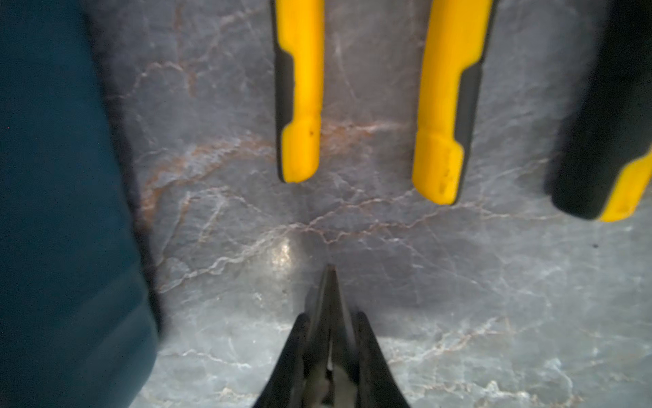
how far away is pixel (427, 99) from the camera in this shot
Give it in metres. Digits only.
0.061
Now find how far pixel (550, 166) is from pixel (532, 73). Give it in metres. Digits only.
0.027
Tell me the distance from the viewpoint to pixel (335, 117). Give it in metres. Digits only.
0.075
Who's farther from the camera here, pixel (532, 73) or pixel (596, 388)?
pixel (596, 388)
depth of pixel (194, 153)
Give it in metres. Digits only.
0.083
